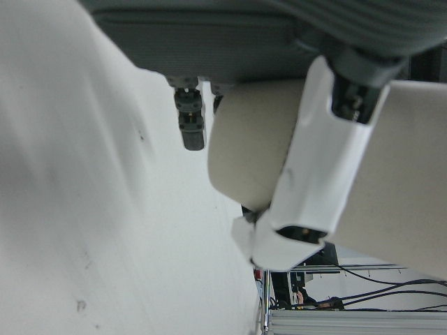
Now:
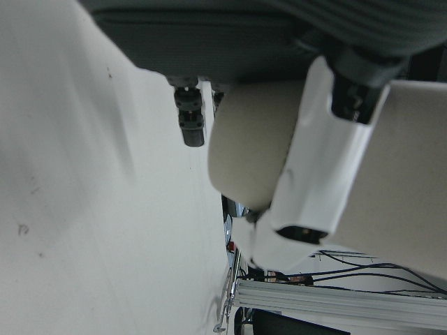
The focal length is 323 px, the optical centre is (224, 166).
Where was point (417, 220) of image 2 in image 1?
moved
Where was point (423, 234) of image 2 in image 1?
moved
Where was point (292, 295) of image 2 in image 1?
[326, 321]
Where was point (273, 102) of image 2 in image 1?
moved
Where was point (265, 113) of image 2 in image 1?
moved
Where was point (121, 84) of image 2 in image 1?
[151, 143]
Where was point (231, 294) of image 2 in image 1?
[265, 326]
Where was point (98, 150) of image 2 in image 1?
[137, 211]
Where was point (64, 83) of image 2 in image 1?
[105, 156]
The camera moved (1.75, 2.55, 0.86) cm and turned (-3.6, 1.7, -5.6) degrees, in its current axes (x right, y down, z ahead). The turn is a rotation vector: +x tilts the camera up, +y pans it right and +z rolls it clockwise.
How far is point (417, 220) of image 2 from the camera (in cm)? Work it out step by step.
In image 1: it moved, so can't triangulate
Depth by eye ~ 8.4 cm
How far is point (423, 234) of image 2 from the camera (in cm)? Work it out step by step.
In image 1: it moved, so can't triangulate
Depth by eye ~ 8.4 cm
